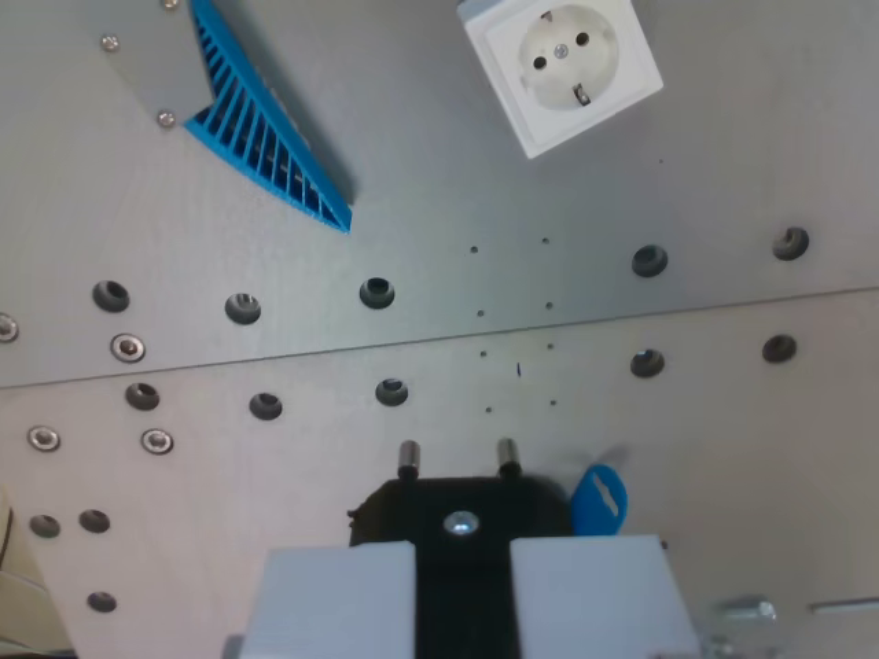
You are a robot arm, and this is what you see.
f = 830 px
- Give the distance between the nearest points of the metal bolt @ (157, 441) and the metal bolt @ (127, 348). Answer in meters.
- Approx. 0.043 m
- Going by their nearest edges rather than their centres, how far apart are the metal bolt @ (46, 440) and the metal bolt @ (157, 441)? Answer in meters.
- Approx. 0.045 m
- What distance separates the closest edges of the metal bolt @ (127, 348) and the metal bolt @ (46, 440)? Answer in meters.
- Approx. 0.063 m
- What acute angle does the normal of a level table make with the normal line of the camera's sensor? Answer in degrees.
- Approx. 27°
